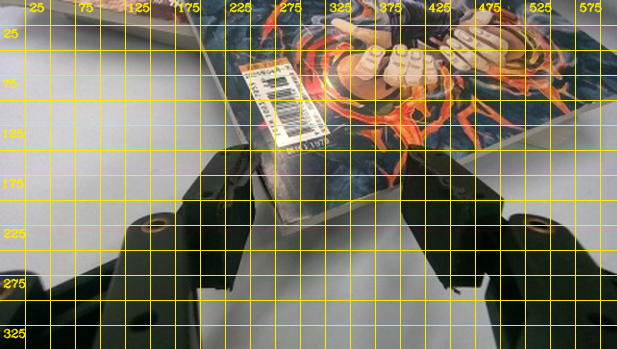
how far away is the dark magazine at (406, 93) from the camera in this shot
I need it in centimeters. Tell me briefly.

The dark magazine at (406, 93) sits 12.0 cm from the camera.

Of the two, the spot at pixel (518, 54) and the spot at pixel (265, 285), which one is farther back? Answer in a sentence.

When the spot at pixel (518, 54) and the spot at pixel (265, 285) are compared by camera distance, the farther is the spot at pixel (518, 54).

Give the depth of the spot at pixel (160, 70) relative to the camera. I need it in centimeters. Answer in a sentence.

Along the camera's viewing axis, the spot at pixel (160, 70) is 15.1 cm out.

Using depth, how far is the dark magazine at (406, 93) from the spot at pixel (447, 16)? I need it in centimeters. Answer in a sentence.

A straight line from the dark magazine at (406, 93) to the spot at pixel (447, 16) would be 6.7 cm long.

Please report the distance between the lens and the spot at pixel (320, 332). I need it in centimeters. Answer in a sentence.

The range from the camera to the spot at pixel (320, 332) is 9.9 cm.

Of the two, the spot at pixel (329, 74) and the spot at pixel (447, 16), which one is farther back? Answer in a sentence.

Between the spot at pixel (329, 74) and the spot at pixel (447, 16), the one lying at greater depth is the spot at pixel (447, 16).

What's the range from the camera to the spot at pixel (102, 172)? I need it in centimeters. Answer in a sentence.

The spot at pixel (102, 172) lies at roughly 11.9 cm from the camera.

